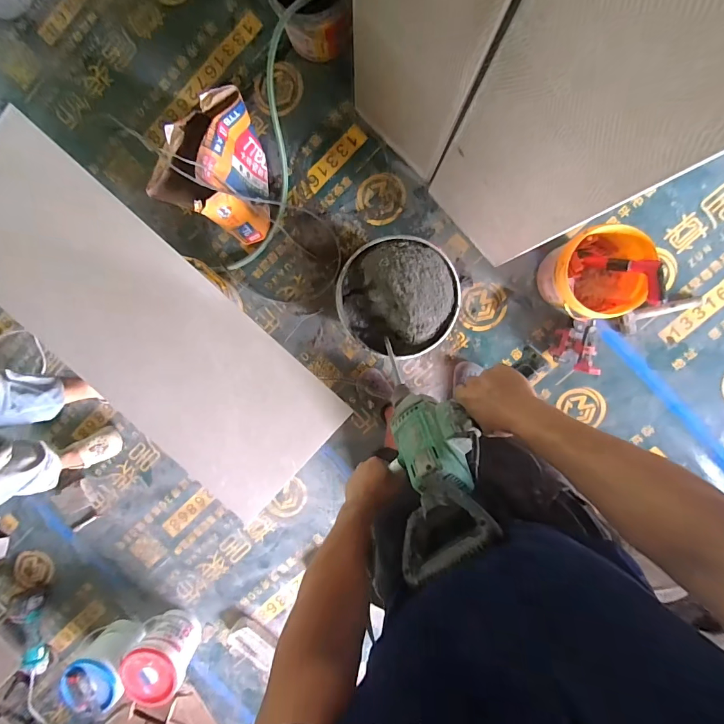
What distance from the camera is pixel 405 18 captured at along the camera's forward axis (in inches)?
29.23

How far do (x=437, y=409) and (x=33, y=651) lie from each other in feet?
6.12

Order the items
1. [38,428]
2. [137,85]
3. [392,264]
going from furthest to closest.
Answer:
[38,428], [137,85], [392,264]

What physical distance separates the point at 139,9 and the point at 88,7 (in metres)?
0.17

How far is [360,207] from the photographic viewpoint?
1264 millimetres

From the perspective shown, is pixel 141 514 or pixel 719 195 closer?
pixel 719 195

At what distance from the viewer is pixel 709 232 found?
1.20 m

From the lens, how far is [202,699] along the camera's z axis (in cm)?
151.2

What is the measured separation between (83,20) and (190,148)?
0.69 m

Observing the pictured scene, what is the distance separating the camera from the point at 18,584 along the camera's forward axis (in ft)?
4.87

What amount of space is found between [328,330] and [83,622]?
1508 mm

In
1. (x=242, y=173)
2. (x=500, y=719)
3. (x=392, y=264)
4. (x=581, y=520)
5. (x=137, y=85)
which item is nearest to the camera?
(x=500, y=719)

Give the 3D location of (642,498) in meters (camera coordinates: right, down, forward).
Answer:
(0.249, 0.121, 0.350)

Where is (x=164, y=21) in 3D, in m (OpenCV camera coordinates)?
(-0.646, -1.112, 1.217)

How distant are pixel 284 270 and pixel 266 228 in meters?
0.15

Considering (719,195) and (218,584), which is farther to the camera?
(218,584)

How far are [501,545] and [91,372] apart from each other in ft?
3.51

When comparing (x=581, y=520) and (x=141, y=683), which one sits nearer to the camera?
(x=581, y=520)

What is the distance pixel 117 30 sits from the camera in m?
1.23

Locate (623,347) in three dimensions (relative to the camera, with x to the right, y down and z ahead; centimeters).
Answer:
(84.8, -4.8, 126.9)

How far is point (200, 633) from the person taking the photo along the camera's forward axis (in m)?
1.47

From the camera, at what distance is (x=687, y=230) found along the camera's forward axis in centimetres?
120.6

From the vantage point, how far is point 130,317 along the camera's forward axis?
960 millimetres
